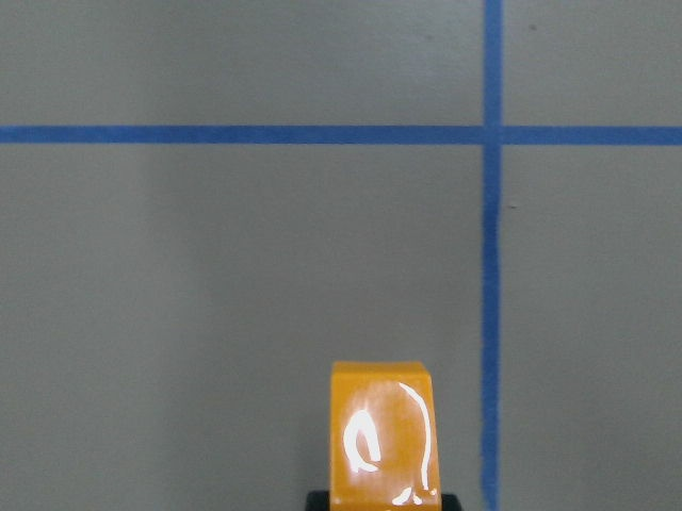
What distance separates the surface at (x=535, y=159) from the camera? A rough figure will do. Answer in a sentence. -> From the lens, the surface at (x=535, y=159) is about 26 centimetres away.
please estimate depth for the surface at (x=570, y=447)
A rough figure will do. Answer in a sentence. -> The camera is separated from the surface at (x=570, y=447) by 27 centimetres.
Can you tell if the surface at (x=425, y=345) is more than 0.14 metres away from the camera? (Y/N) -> Y
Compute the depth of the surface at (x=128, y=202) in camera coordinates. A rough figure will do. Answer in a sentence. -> The estimated depth of the surface at (x=128, y=202) from the camera is 27 centimetres.
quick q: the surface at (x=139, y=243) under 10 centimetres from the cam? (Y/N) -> N
